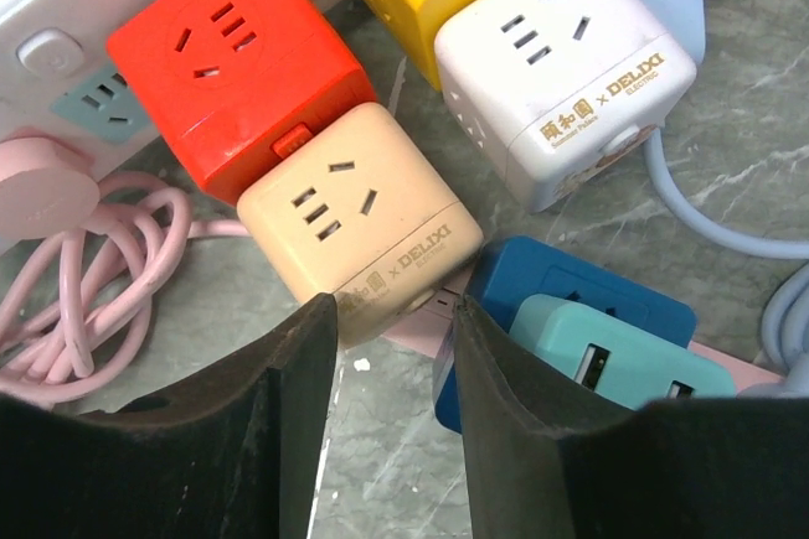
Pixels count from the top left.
Is the teal plug or the pink socket at (x=31, y=182) located farther from the gripper's fingertips? Return JSON. -> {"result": "pink socket"}
To get the blue cube socket at (x=524, y=269) over to the pink socket at (x=31, y=182), would it have to go right or left in the image? Return JSON. -> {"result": "left"}
